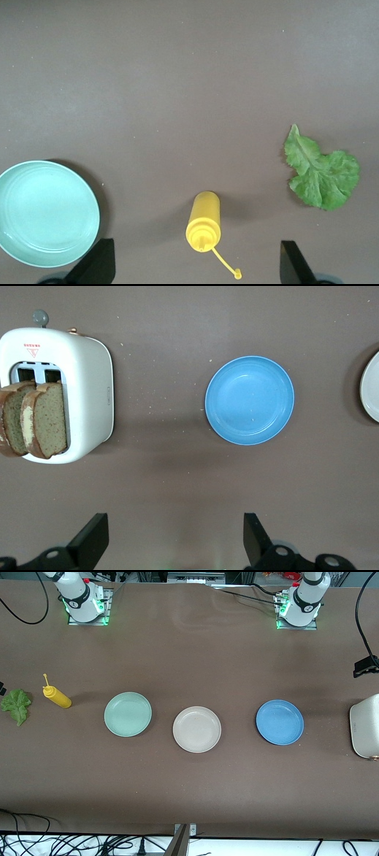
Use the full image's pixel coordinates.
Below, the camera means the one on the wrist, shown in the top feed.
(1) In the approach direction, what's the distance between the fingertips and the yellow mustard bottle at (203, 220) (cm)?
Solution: 21.4 cm.
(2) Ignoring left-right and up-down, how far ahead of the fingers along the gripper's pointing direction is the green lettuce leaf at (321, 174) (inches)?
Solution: 13.4 in.
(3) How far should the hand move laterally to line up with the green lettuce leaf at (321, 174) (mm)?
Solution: Right by 198 mm.
